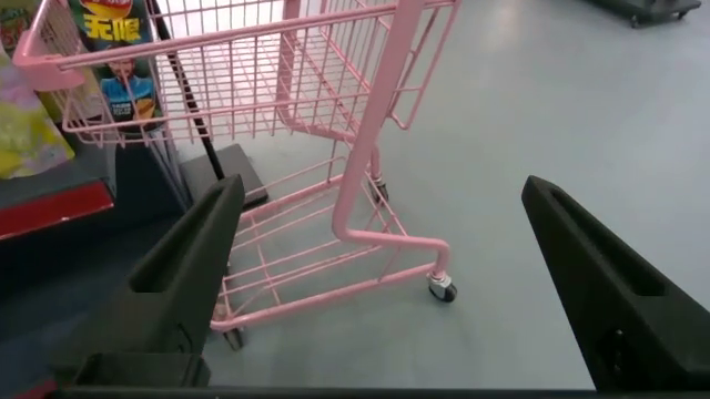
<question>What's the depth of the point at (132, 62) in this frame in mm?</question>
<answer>395</answer>
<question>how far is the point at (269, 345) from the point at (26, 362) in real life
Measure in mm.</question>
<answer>493</answer>
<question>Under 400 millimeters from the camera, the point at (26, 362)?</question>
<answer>No</answer>
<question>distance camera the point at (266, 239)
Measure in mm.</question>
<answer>1068</answer>
